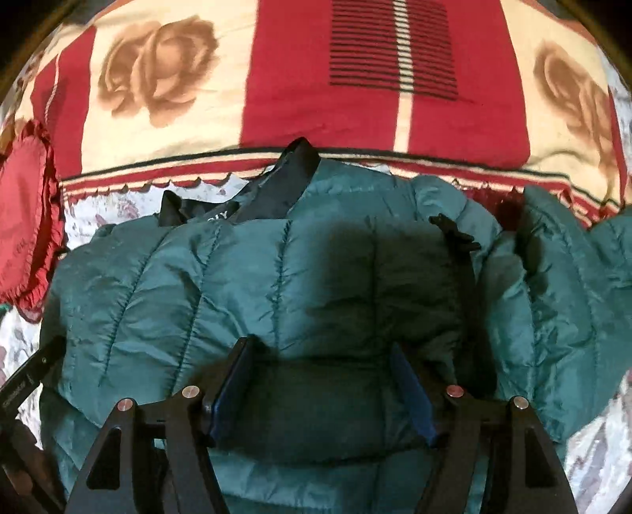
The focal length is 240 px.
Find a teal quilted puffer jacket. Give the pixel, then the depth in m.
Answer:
(245,284), 0.120 m

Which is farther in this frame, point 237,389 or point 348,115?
point 348,115

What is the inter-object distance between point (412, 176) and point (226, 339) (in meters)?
0.192

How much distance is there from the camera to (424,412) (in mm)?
67

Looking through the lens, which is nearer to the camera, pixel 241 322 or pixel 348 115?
pixel 241 322

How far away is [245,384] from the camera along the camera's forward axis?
0.094 meters

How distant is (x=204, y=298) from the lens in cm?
12.1

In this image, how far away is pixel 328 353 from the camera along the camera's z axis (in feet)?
0.330

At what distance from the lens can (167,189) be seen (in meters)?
0.217

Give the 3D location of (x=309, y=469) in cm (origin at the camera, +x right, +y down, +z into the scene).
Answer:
(-0.3, 7.3, 7.3)

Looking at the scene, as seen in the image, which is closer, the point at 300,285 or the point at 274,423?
the point at 274,423

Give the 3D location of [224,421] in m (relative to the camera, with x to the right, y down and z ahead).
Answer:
(-0.032, 0.048, 0.069)

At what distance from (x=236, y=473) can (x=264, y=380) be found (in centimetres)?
4.5

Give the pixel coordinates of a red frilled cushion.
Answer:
(23, 205)

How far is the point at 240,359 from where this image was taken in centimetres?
9.2

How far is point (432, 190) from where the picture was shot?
0.162 m

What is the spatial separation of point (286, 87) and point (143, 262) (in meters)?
0.182

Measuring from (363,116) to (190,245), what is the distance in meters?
0.170

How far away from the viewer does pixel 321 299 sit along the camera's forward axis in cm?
11.0
